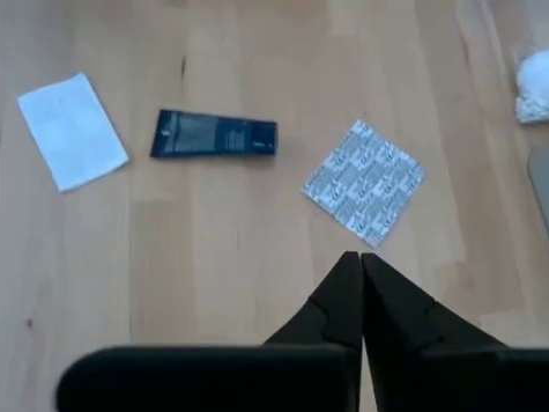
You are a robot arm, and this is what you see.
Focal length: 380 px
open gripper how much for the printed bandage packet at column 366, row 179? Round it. It measures about 8 centimeters.
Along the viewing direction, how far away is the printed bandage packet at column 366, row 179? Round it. The depth is 34 centimeters.
